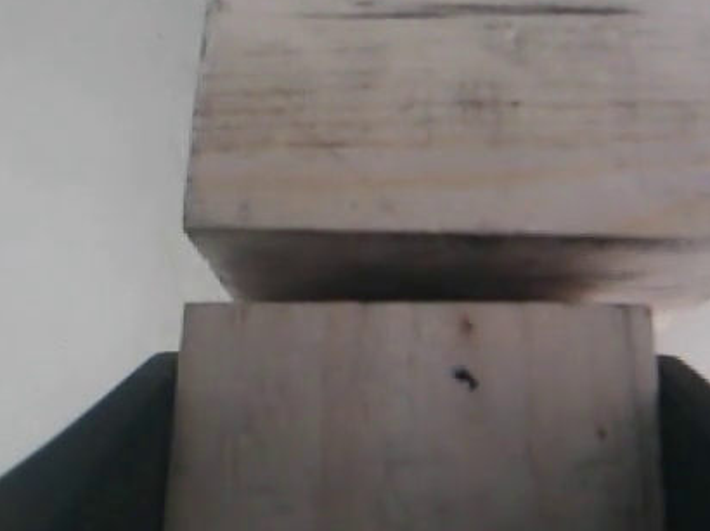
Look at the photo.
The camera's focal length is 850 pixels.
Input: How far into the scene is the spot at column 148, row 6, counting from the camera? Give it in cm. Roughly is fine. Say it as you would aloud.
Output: Twenty-one centimetres.
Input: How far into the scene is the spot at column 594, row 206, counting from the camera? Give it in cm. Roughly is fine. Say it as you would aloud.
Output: Eleven centimetres.
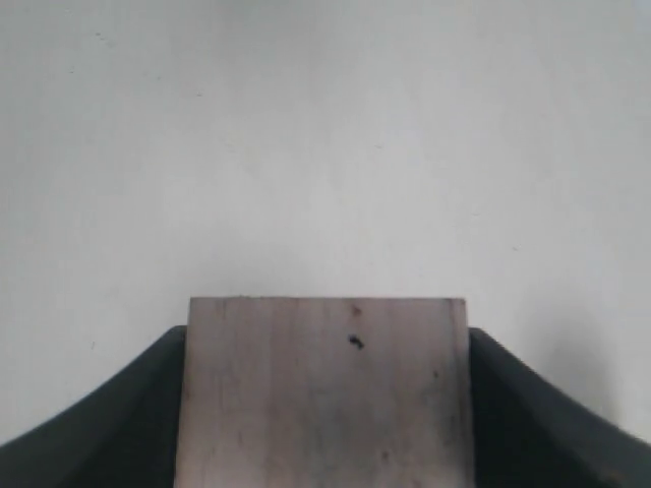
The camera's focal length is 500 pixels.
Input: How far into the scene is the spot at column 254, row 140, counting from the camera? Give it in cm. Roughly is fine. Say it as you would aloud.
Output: Thirty-five centimetres.
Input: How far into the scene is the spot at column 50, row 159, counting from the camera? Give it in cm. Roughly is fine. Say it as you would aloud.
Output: Thirty-three centimetres.
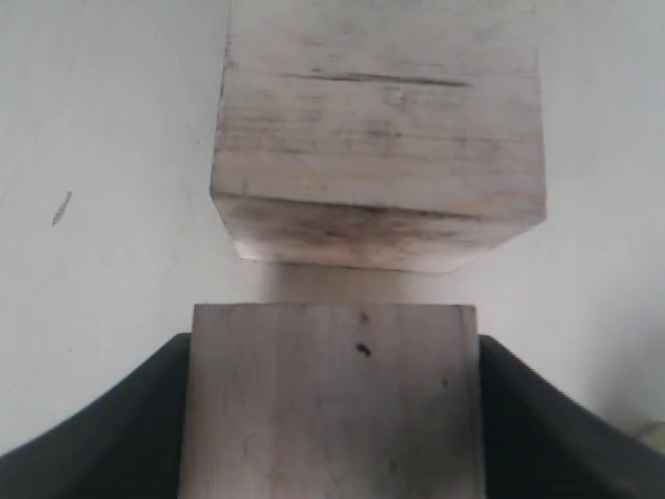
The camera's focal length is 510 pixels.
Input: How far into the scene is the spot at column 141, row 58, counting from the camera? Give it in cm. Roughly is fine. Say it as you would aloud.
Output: Twenty-one centimetres.
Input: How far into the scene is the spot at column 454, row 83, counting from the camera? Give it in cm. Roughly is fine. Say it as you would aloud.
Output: Thirteen centimetres.
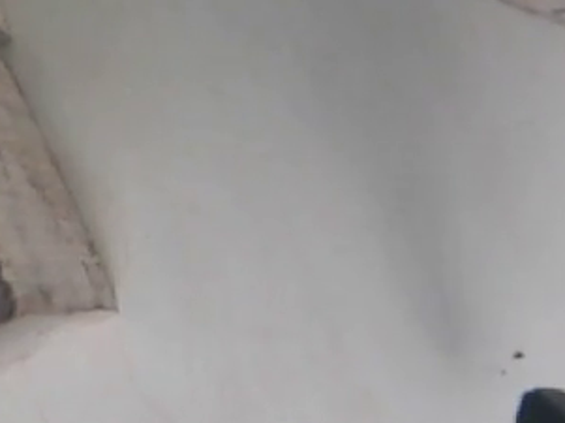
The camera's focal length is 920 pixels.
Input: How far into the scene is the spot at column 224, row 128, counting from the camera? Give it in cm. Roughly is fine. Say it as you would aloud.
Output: Fifteen centimetres.
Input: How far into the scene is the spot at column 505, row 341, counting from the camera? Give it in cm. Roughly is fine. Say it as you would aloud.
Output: Fourteen centimetres.
